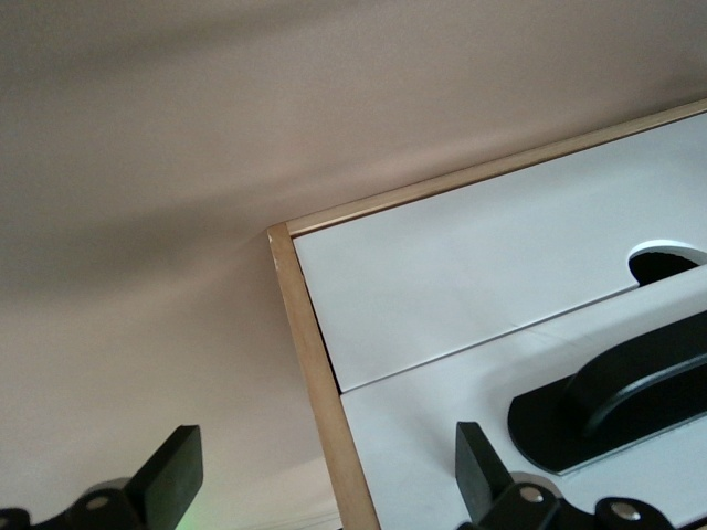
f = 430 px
<question>I'm wondering how far the spot at pixel (435, 43) is from the spot at pixel (96, 36).
[A] 81 millimeters [B] 25 millimeters [C] 146 millimeters [D] 45 millimeters</question>
<answer>[C] 146 millimeters</answer>
<question>Tell me how far into the scene the spot at pixel (534, 98) sits, measured from the camera.
[A] 245 millimeters [B] 114 millimeters [C] 53 millimeters</question>
<answer>[A] 245 millimeters</answer>
<question>Distance of the spot at pixel (169, 85) relative to the spot at pixel (426, 234)?
[A] 92 millimeters [B] 142 millimeters</question>
<answer>[B] 142 millimeters</answer>
<question>From the camera, how far is the spot at pixel (96, 36)?
[A] 164 millimeters [B] 106 millimeters [C] 253 millimeters [D] 392 millimeters</question>
<answer>[A] 164 millimeters</answer>
<question>Pick the farther one: the spot at pixel (426, 234) or the spot at pixel (171, 87).
[A] the spot at pixel (171, 87) [B] the spot at pixel (426, 234)</question>
<answer>[B] the spot at pixel (426, 234)</answer>
<question>Any idea how far the spot at pixel (534, 98) is from the spot at pixel (171, 87)?
[A] 193 millimeters [B] 284 millimeters</question>
<answer>[A] 193 millimeters</answer>
<question>Find the distance between the spot at pixel (96, 141) and the camera.
[A] 388 millimeters [B] 45 millimeters [C] 189 millimeters [D] 92 millimeters</question>
<answer>[C] 189 millimeters</answer>
